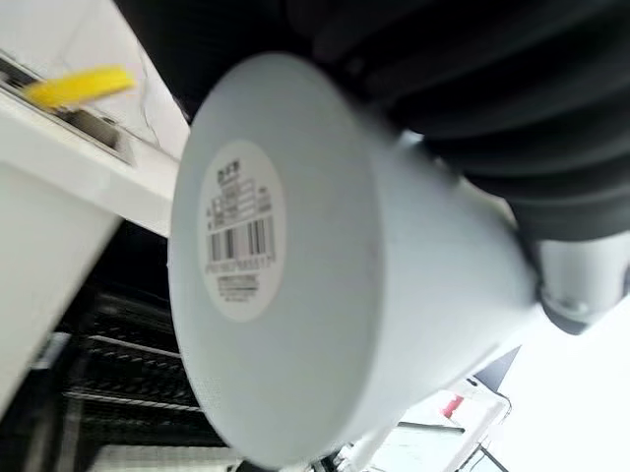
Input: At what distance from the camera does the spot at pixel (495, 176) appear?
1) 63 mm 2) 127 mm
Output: 1
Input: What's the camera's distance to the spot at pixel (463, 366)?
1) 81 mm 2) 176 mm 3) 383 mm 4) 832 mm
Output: 1
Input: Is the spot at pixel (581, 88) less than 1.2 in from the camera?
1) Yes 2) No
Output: 2
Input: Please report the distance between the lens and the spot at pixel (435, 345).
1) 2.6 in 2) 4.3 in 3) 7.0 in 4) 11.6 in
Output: 1
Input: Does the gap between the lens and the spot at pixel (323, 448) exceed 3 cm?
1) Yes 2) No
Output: 1
